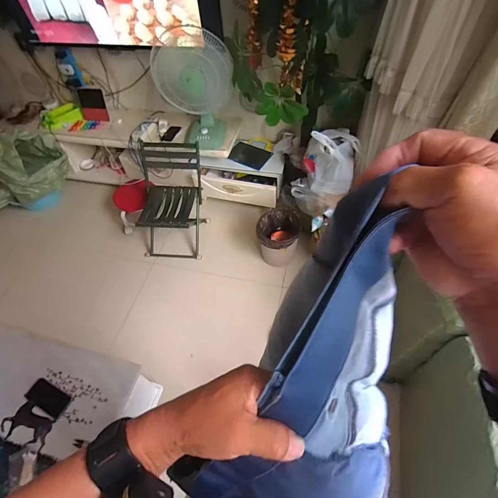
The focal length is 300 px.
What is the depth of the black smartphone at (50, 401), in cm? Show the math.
Edge pixels: (31, 386), (65, 410)
Actual span parallel to the image plane ≈ 14.8 cm
Span in pixels = √((65 − 31)² + (410 − 386)²) = 42 px
Depth = focal length × actual span / span in pixels = 300 × 14.8 / 42 = 105.7 cm
